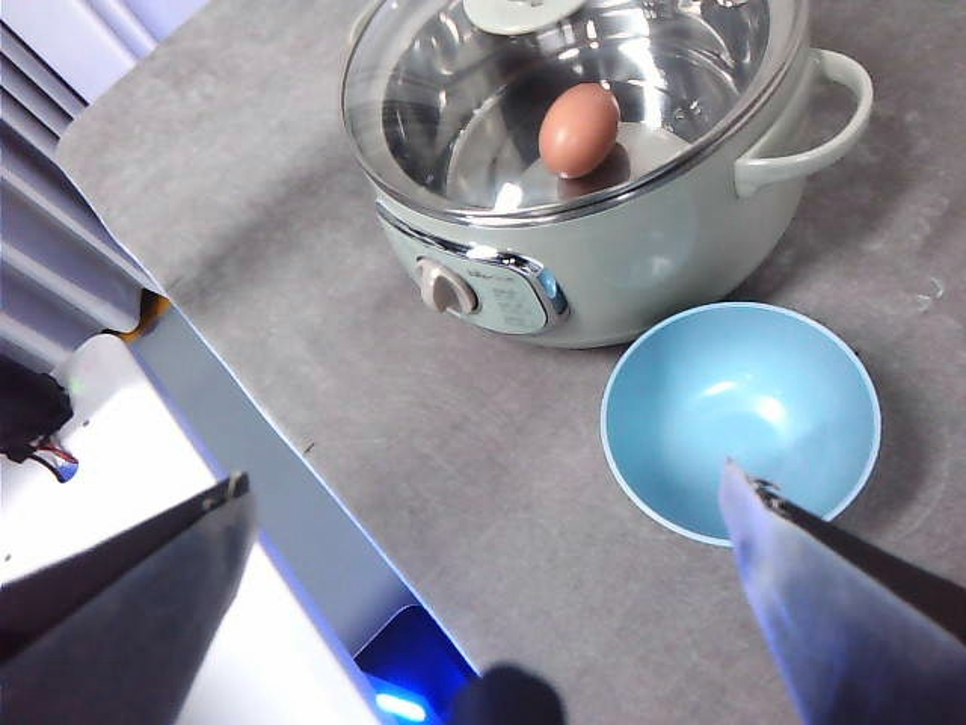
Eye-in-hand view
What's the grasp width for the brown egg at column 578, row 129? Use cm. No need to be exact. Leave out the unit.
5
